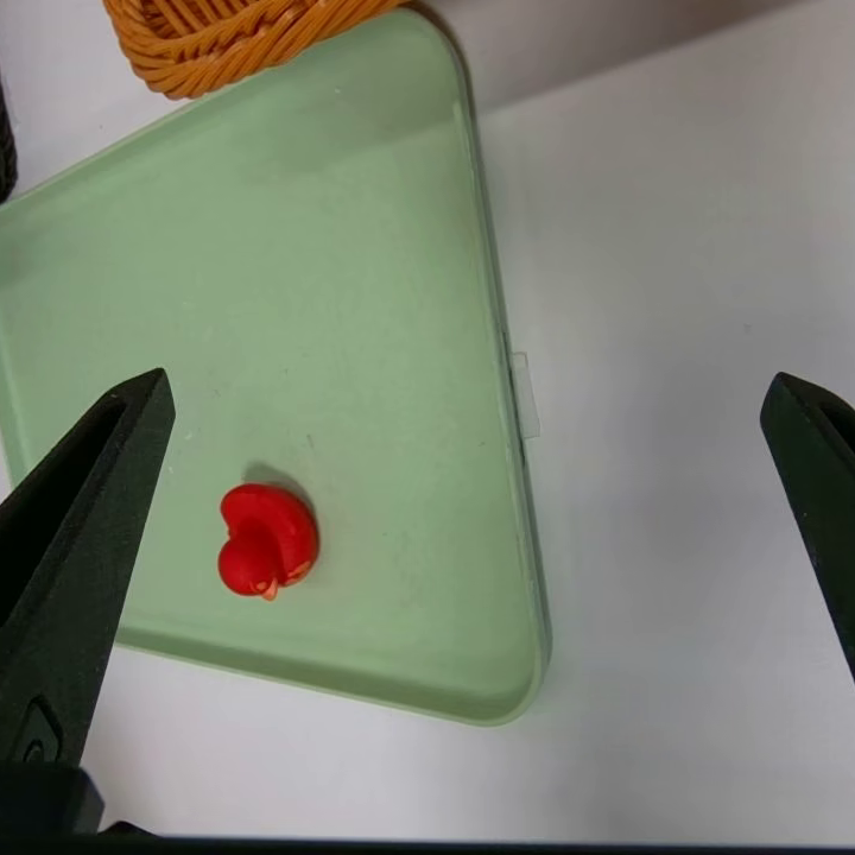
Suppose the lens faces south horizontally: is the red rubber duck more to the west or east of the image centre? -> East
To group a napkin with the red rubber duck, which side of the photo, right or left, should it be placed on? -> Left
